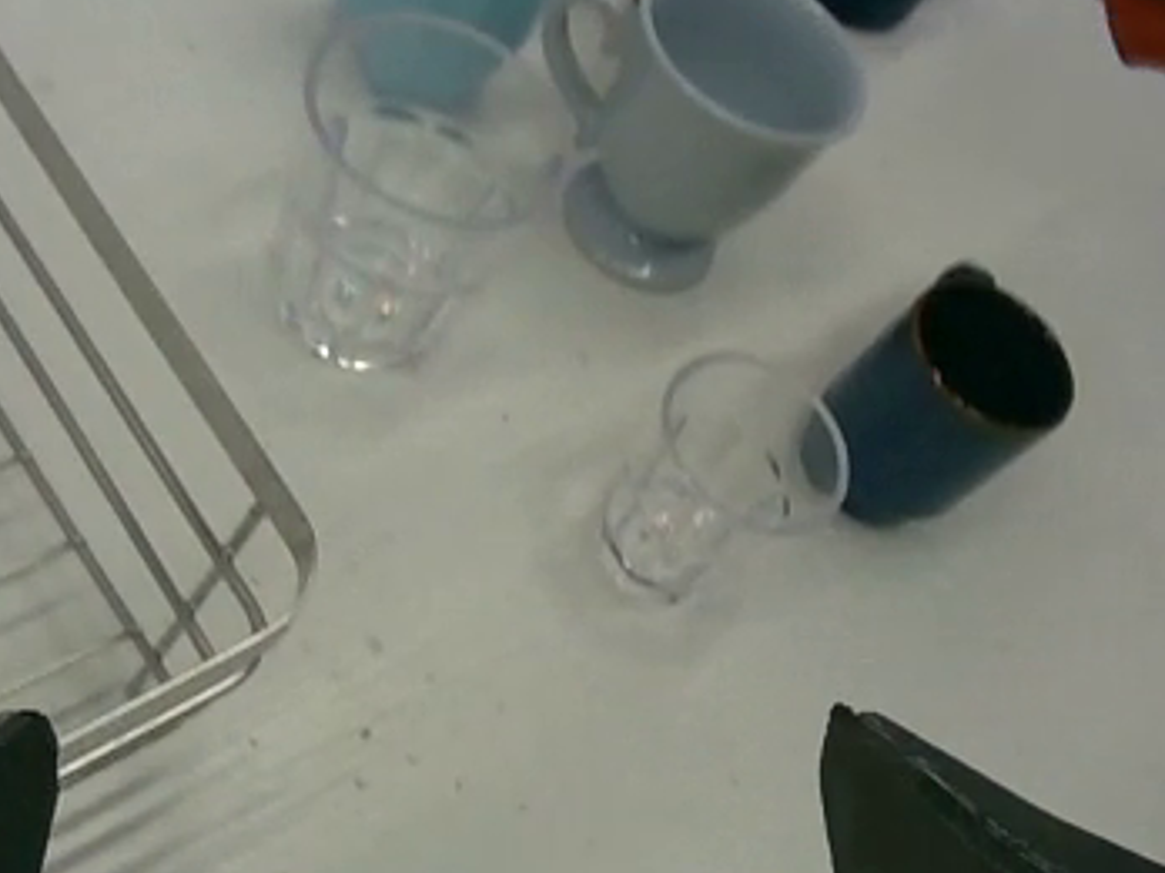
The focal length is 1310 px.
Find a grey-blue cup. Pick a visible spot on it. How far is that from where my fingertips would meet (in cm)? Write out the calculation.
Where the fingertips would meet: at (423, 781), depth: about 14.8 cm
Grey-blue cup: at (738, 78), depth: about 47.9 cm
Forward = object depth - fingertip depth = 47.9 - 14.8 = 33.1 cm
Right of the fingertips: about 9.7 cm
Down from the fingertips: about -20.4 cm
Total distance = sqrt(forward^2 + right^2 + down^2) = sqrt(33.1^2 + 9.7^2 + (-20.4)^2) = 40.1 cm
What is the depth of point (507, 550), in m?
0.43
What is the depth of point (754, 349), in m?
0.51
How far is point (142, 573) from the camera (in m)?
0.38
